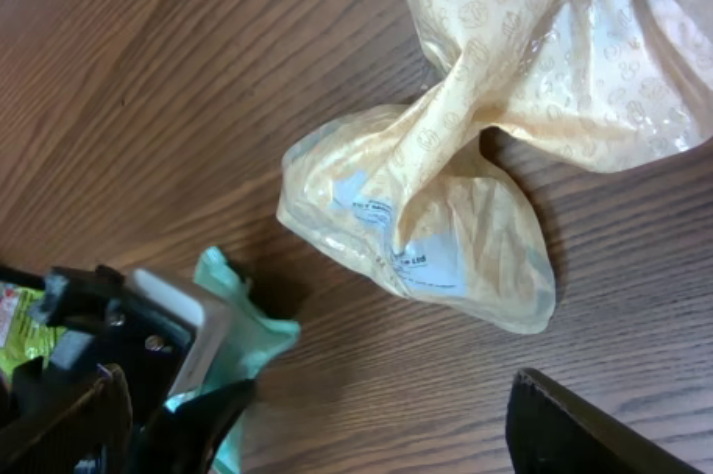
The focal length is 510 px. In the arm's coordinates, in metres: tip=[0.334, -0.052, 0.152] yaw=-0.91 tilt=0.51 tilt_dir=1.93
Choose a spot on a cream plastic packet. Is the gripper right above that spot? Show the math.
Cream plastic packet: pixel (603, 53)
Where the gripper would land: (457, 234)
Offset right in the picture ≈ 0.039 m
Offset up in the picture ≈ 0.065 m
Picture right, in the arm's axes = (cos(yaw), sin(yaw)) = (cos(-0.91), sin(-0.91)) = (0.614, -0.790)
Picture up, in the arm's axes = (-sin(yaw), cos(yaw)) = (0.790, 0.614)
Move = offset right · picture right + offset up · picture up = 0.039 · (0.614, -0.790) + 0.065 · (0.790, 0.614) = (0.075, 0.009) m
New position = tip + move = (0.334, -0.052) + (0.075, 0.009) = (0.409, -0.043) m
Length of the move = √(0.075² + 0.009²) = 0.076 m
Lined up (within 0.02 m)? 0.076 ≥ 0.02, so no
